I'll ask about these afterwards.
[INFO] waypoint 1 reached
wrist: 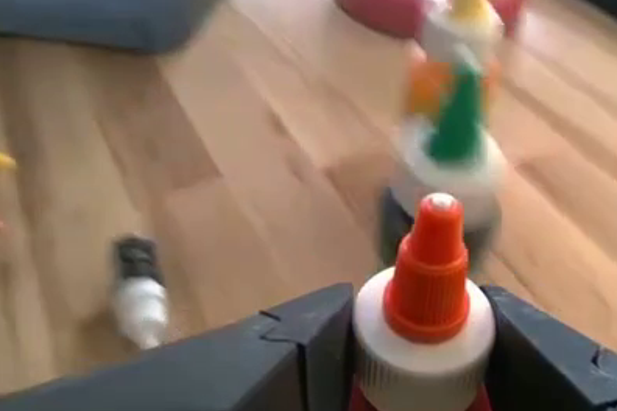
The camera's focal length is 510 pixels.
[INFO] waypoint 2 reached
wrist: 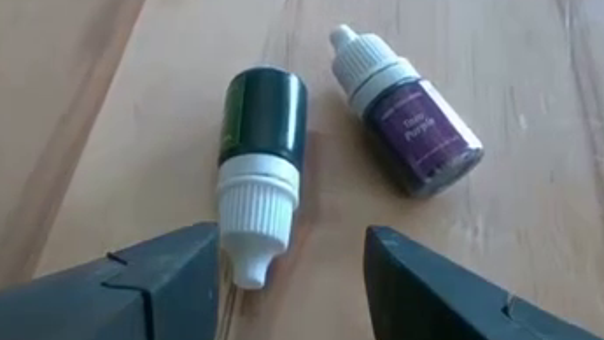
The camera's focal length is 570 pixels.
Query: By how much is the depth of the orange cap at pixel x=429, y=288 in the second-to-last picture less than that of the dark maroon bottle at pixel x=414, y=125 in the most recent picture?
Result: 1.9 in
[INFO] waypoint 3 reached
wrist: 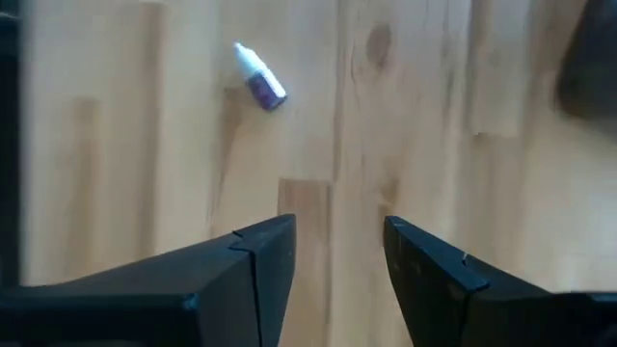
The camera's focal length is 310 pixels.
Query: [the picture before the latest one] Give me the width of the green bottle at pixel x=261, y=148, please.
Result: 0.7 in
